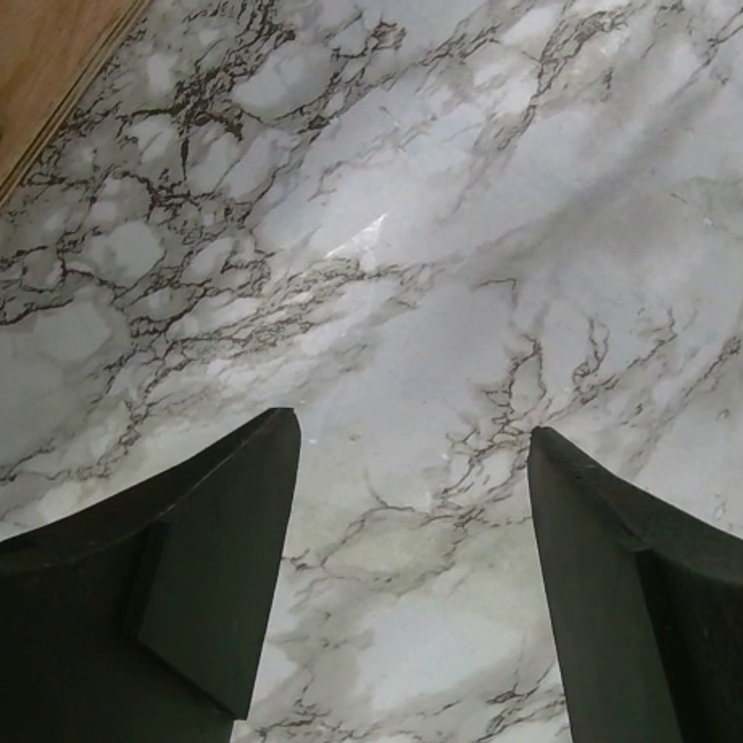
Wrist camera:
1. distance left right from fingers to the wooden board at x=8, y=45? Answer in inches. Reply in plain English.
The lateral move that lines the hand up with the wooden board at x=8, y=45 is 5.8in to the left.
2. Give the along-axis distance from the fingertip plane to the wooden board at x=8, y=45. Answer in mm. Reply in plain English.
Moving straight along its axis, the tool tip reaches the level of the wooden board at x=8, y=45 after 155mm.
